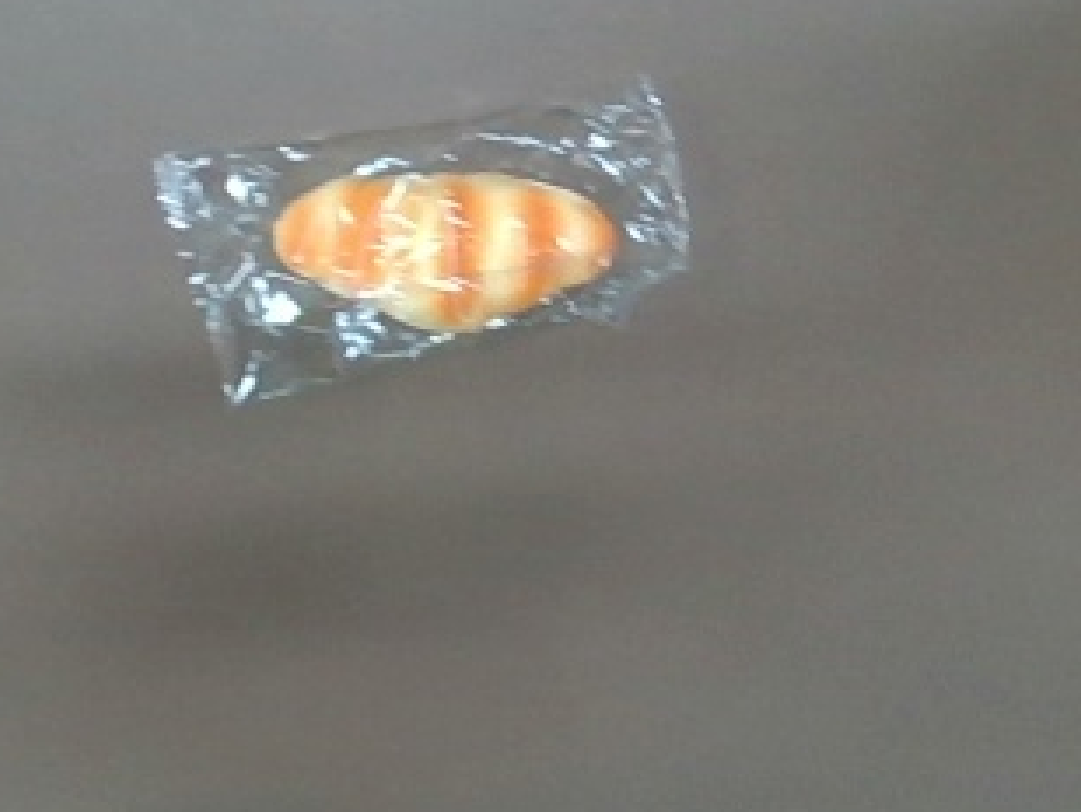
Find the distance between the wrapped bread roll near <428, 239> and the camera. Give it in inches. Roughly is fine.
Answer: 20 in
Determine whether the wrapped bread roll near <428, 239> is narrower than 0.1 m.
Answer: yep
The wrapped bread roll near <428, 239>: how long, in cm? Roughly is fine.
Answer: 13 cm
